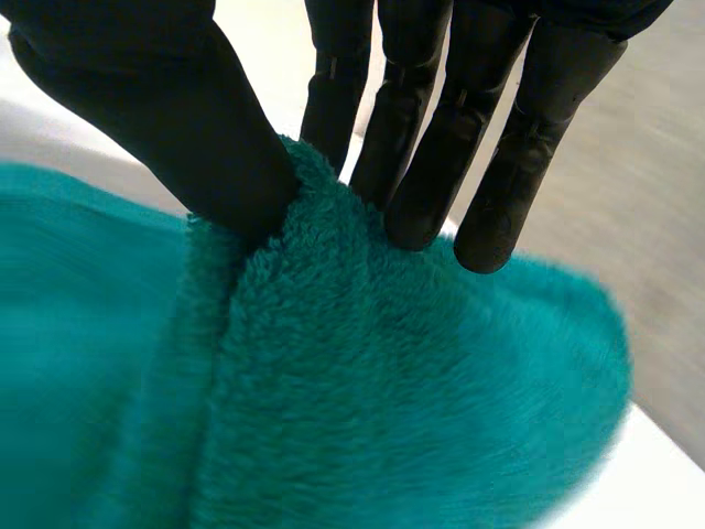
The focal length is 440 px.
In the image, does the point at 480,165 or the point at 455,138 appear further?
the point at 480,165

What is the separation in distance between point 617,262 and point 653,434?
0.206 metres

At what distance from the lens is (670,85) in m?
0.532

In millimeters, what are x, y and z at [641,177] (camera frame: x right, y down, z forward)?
(371, -105, 545)

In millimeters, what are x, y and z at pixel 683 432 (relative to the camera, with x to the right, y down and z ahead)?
(381, 195, 489)

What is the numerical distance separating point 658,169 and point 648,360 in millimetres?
236

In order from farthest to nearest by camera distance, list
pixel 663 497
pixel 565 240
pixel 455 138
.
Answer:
pixel 565 240 > pixel 663 497 > pixel 455 138

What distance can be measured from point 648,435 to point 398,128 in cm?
52.3

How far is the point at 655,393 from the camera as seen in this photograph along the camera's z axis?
512 millimetres

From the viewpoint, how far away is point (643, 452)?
447 mm

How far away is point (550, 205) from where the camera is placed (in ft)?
2.049

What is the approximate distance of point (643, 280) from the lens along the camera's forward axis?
0.532 metres

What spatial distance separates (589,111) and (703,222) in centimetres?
20.5

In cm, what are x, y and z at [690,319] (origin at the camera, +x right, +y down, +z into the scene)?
(39.5, 6.7, 49.6)

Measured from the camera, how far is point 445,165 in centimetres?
12.2

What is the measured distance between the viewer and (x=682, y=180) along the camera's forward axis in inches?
20.25

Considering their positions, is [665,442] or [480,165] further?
[480,165]

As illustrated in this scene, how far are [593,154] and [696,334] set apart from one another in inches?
10.13

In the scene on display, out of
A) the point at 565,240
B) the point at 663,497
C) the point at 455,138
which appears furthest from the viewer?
the point at 565,240

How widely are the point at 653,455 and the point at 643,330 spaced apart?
0.148 metres

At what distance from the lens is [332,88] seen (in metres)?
0.141

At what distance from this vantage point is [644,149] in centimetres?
54.5
